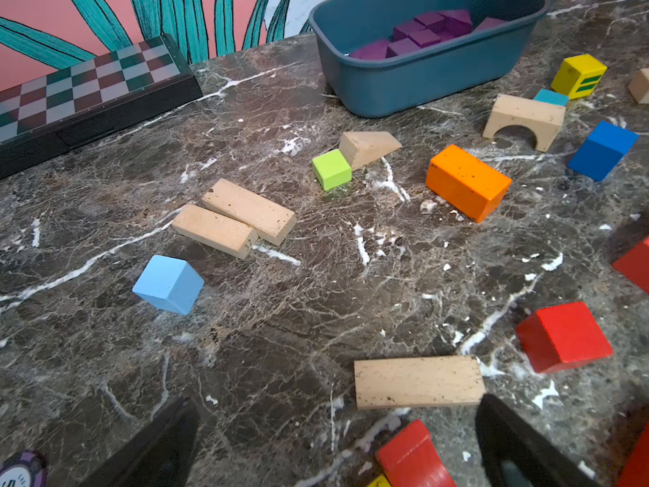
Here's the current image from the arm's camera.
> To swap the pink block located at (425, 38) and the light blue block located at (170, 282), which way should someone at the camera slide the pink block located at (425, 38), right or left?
Left.
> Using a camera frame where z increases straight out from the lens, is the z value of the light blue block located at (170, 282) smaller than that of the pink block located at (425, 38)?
Yes.
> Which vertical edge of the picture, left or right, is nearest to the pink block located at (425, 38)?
Right.
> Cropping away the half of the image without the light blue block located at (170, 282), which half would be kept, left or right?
Left.
